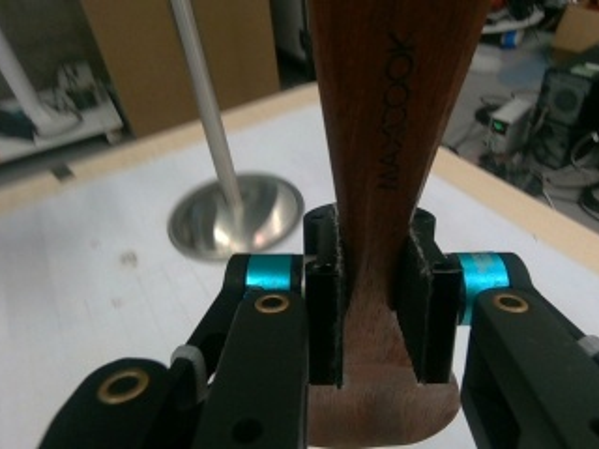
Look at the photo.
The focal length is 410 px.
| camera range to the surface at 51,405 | 1.0 ft. |
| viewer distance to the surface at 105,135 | 6.5 ft. |
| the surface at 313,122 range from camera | 2.0 ft. |
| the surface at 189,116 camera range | 6.4 ft. |
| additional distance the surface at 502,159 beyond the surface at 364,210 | 4.8 ft. |
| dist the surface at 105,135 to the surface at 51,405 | 6.3 ft. |
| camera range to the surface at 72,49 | 7.7 ft. |
